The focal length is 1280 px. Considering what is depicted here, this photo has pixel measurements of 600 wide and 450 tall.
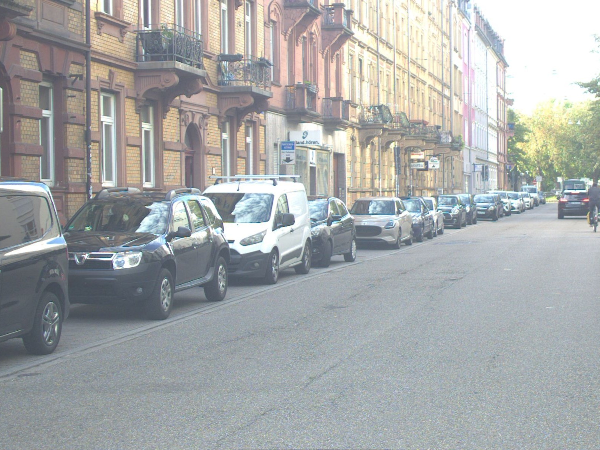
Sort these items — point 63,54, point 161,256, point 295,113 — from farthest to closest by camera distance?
point 295,113 > point 63,54 > point 161,256

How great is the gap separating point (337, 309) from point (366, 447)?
940cm

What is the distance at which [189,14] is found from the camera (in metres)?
32.5

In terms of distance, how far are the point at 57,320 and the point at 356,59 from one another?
4083cm

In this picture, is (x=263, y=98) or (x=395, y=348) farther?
(x=263, y=98)

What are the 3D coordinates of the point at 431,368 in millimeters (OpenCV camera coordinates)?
(1184, 1288, 11585)

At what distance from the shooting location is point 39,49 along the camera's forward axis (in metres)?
23.8

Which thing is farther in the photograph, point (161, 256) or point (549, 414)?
point (161, 256)

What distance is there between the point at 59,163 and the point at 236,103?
10.8m

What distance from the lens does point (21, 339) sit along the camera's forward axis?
12.3 meters

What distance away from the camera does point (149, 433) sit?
867 cm

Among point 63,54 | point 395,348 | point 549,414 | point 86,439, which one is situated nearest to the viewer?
point 86,439

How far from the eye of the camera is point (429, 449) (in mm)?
7963

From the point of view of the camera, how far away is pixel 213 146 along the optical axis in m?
34.3

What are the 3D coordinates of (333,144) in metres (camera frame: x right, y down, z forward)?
(1.26, -3.01, 48.52)

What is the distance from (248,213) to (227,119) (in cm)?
1154

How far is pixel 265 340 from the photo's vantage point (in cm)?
1420

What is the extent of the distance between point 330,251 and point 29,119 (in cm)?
717

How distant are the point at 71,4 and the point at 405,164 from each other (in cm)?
4237

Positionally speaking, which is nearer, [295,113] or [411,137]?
[295,113]

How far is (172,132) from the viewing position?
102 feet

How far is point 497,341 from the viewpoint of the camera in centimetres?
1375

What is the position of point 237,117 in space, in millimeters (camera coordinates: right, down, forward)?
(-1764, -3000, 36278)
